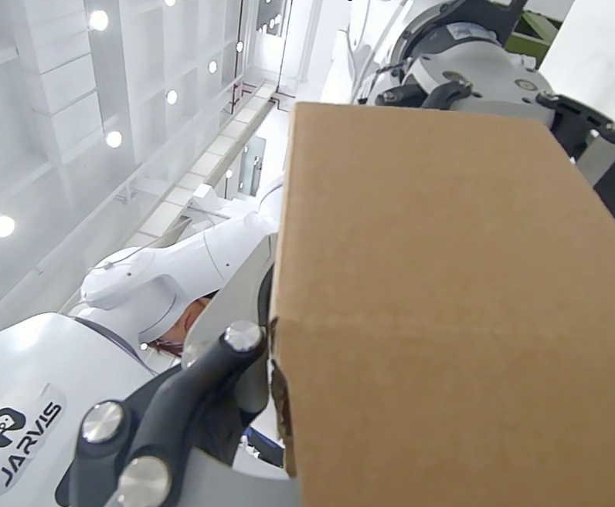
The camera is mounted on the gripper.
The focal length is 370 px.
1. depth from camera for pixel column 246, row 71
About 6590 mm.
2. depth from camera for pixel column 66, row 350
About 393 mm.
3. depth from camera for pixel column 334, row 176
About 87 mm.
4. depth from camera for pixel column 88, row 57
About 4305 mm.
5. depth from camera for pixel column 402, row 130
About 102 mm.
6. depth from camera for pixel column 39, row 323
About 430 mm.
7. Depth reading at pixel column 487, row 76?
About 179 mm.
